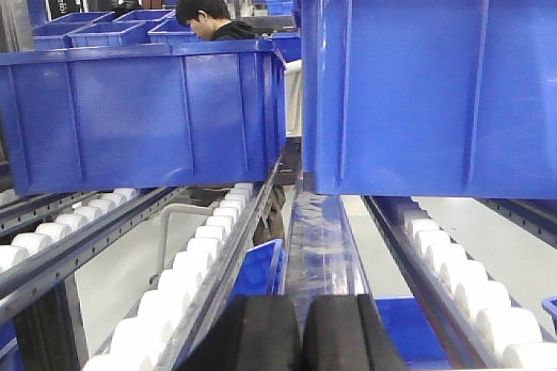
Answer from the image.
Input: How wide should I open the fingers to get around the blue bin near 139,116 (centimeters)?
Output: 17.0 cm
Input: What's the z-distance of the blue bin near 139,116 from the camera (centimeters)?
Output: 63.5 cm
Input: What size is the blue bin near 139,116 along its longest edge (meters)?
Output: 0.358 m
